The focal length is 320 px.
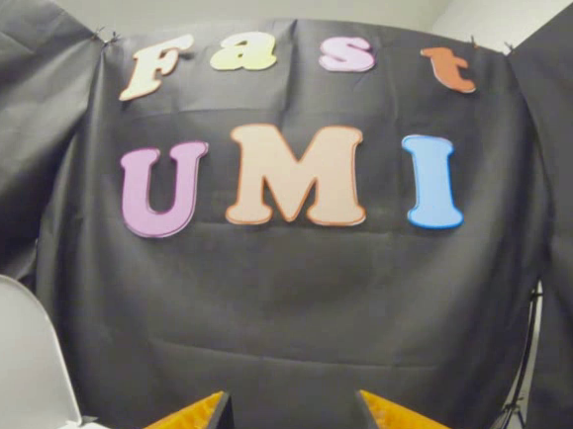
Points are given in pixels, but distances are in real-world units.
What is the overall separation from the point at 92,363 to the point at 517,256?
4.275 feet

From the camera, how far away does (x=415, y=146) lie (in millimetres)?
835

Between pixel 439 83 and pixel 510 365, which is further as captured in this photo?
pixel 439 83

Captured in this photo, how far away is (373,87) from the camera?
90.0cm

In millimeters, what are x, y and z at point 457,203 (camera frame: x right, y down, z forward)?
(464, -48, 783)

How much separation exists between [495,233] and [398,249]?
0.29 metres

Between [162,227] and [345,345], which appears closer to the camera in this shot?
[345,345]

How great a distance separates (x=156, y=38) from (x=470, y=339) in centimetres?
162.9

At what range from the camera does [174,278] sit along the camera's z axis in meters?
0.77

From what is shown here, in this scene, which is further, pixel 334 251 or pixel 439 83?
pixel 439 83

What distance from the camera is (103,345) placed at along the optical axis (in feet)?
2.36

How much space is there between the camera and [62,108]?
87.8cm

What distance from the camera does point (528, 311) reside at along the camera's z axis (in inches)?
28.59

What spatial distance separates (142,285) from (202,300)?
0.592ft

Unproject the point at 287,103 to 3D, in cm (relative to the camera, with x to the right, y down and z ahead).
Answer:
(0.0, -37.9, 89.0)

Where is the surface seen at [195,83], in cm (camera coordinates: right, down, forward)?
(-29.7, -50.0, 93.3)

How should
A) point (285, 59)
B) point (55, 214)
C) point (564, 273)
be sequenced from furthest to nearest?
point (285, 59) > point (55, 214) > point (564, 273)

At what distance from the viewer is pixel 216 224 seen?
802 mm

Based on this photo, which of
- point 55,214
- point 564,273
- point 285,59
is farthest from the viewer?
point 285,59

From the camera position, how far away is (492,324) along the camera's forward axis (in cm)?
69.2

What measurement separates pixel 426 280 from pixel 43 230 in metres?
1.13

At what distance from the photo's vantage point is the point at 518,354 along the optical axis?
2.313 ft

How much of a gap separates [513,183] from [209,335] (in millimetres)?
977
